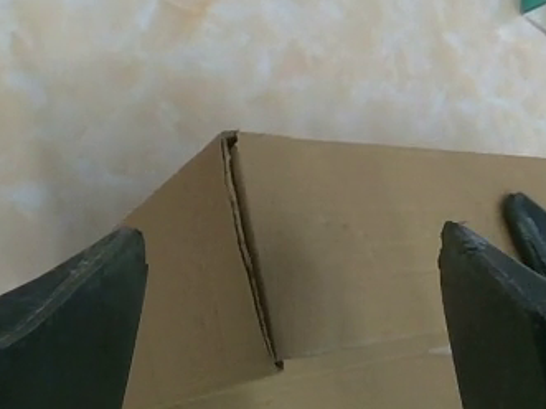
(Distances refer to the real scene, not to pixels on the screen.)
From point (183,94) to point (89,43) it is 6.1 centimeters.
The picture puts point (22,40) at a depth of 33.5 centimeters.
Looking through the camera, point (134,264) is about 14.2 centimeters away.
Out of point (93,385) and point (183,94), closest to the camera is point (93,385).
